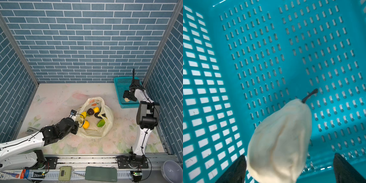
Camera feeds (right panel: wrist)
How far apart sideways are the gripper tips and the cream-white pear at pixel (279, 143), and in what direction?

left: 0.6 cm

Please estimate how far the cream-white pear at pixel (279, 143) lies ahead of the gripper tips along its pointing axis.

0.9 cm

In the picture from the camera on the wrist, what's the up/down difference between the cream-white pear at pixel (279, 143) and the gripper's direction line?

up: 0.8 cm

